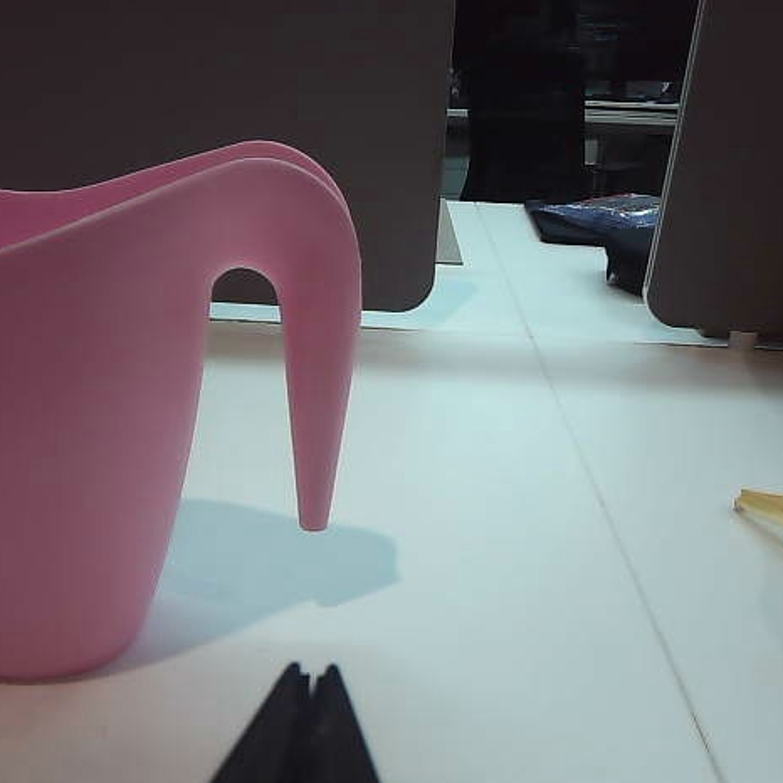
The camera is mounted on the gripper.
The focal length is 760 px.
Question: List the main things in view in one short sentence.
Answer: A pitcher-like container with a downward-curving handle stands on a desk, with partition panels, a dark item in a shiny wrapper and a partly visible yellowish object around it.

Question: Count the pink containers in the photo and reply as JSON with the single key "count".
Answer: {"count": 1}

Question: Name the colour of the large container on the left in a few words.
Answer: Pink.

Question: Along the viewing direction, how far away is the watering can seen at (44, 454) in inches? Round it.
Answer: 10

Question: Left/right offset of the watering can seen at (44, 454) with respect to the end effector in inches? Round it.
Answer: left by 4

